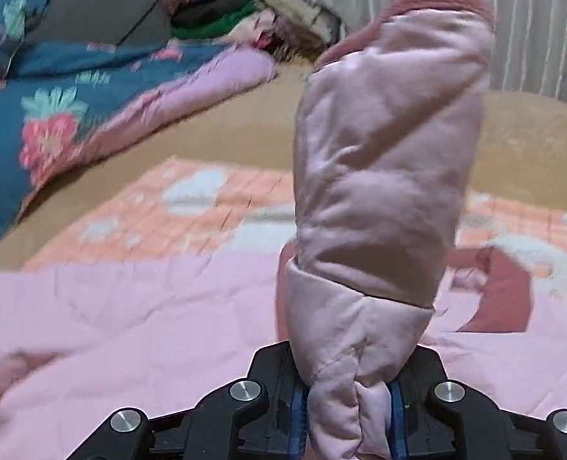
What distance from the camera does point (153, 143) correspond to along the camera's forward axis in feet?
2.673

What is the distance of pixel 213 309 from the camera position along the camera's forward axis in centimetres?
32.6

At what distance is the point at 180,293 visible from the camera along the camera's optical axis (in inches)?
13.47

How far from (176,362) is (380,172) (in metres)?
0.253

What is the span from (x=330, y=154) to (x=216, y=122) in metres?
0.898

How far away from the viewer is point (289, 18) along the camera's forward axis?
1914mm

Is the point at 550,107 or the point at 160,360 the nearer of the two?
the point at 160,360

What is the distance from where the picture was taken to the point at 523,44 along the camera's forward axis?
6.340ft

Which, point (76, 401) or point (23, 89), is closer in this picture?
point (76, 401)

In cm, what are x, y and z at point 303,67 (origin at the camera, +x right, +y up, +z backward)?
(7.2, 69.9, -158.3)

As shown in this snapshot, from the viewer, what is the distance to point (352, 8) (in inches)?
88.16

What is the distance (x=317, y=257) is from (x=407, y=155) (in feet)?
0.090

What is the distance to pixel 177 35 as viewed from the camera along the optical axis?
183.4cm

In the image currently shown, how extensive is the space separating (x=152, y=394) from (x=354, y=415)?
0.727 ft

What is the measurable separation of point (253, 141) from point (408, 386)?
738 mm

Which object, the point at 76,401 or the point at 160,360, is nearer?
the point at 76,401

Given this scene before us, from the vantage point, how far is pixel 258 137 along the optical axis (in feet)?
2.632

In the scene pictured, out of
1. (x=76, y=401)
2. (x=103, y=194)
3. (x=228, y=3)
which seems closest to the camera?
(x=76, y=401)

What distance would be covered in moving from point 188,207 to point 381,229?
19.26 inches

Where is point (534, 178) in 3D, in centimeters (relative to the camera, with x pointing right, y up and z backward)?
(43.9, 9.1, -58.4)

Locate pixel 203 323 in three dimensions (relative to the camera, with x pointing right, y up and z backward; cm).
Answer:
(-6.7, -7.7, -31.2)

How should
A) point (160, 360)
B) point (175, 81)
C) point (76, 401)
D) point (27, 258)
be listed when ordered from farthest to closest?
point (175, 81), point (27, 258), point (160, 360), point (76, 401)

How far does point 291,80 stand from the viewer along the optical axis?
1350mm
